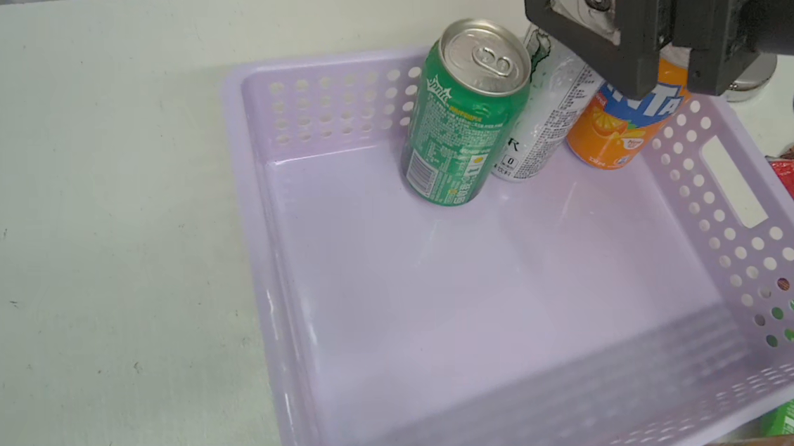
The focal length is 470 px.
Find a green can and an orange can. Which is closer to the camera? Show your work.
Green can: pixel (465, 113), depth ≈ 26.8 cm
Orange can: pixel (625, 120), depth ≈ 34.8 cm
Depths: 26.8 < 34.8
Closer: green can
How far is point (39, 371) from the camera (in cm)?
25.5
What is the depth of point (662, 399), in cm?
32.2
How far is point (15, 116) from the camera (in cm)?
31.9
